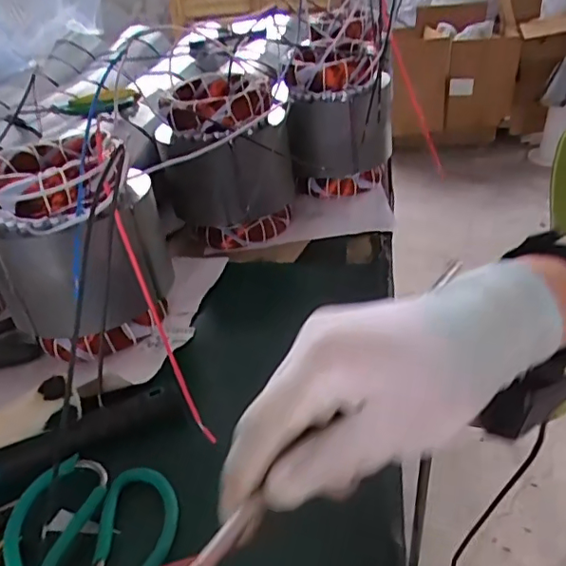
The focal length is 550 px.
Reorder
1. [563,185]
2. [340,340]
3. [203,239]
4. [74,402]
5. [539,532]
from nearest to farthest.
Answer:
1. [340,340]
2. [74,402]
3. [203,239]
4. [563,185]
5. [539,532]

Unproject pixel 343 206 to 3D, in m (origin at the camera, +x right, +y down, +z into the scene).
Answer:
(0.087, -0.110, 0.799)

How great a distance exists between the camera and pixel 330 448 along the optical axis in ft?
0.74

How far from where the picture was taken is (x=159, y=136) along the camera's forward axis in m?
0.68

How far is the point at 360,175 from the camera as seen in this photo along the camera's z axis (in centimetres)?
78.9

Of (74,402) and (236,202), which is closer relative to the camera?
(74,402)

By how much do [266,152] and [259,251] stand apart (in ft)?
0.44

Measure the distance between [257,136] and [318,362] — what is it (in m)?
0.46

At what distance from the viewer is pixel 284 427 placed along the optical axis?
0.22 m

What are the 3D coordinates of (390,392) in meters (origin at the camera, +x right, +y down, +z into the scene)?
(0.045, 0.045, 0.228)

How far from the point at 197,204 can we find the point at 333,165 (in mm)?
215

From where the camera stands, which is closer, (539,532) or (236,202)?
(236,202)

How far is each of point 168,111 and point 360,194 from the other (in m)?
0.31

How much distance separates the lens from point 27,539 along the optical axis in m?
0.38

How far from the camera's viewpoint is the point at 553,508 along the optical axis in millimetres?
1168

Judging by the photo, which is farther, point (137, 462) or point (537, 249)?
point (137, 462)

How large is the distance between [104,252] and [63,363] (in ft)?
0.41

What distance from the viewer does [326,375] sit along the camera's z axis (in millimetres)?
223

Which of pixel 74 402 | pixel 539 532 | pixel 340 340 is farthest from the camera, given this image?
pixel 539 532

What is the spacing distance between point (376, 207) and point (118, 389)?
0.46 m

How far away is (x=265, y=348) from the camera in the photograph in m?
0.62

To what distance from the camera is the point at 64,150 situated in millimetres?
543

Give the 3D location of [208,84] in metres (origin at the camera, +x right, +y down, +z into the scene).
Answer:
(-0.095, -0.255, 0.712)
